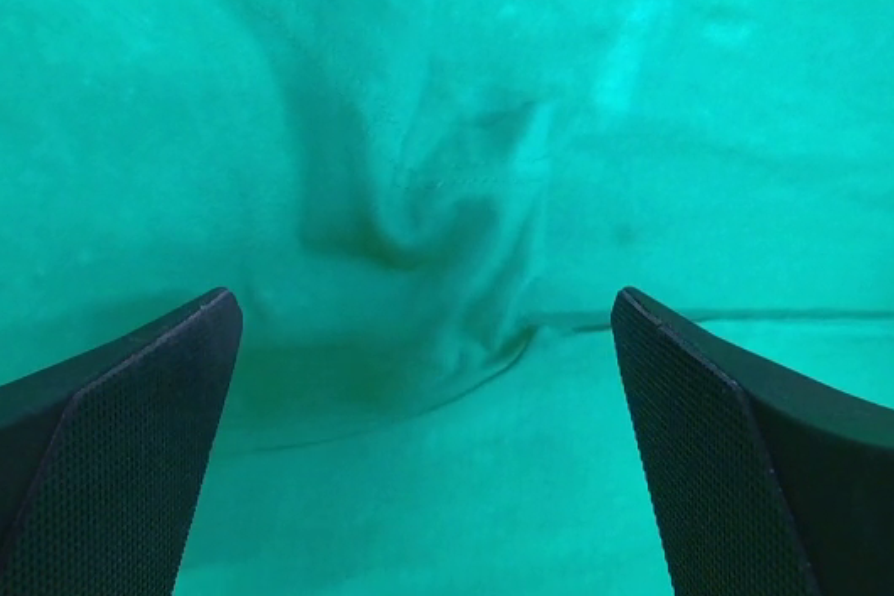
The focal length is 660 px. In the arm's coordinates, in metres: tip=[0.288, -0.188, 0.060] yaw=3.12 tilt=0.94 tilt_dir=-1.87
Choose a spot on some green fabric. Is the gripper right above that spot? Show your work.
Green fabric: pixel (424, 80)
Going straight down, the gripper lands at: (378, 290)
Offset right in the image ≈ 0.014 m
Offset up in the image ≈ 0.060 m
Image right, in the arm's axes = (cos(yaw), sin(yaw)) = (cos(3.12), sin(3.12)) = (-1.000, 0.022)
Image up, in the arm's axes = (-sin(yaw), cos(yaw)) = (-0.022, -1.000)
Move = offset right × image right + offset up × image up = 0.014 × (-1.000, 0.022) + 0.060 × (-0.022, -1.000) = (-0.015, -0.060) m
New position = tip + move = (0.288, -0.188) + (-0.015, -0.060) = (0.273, -0.248) m
Length of the move = √((-0.015)² + (-0.060)²) = 0.062 m
Lined up (within 0.02 m)? 0.062 ≥ 0.02, so no
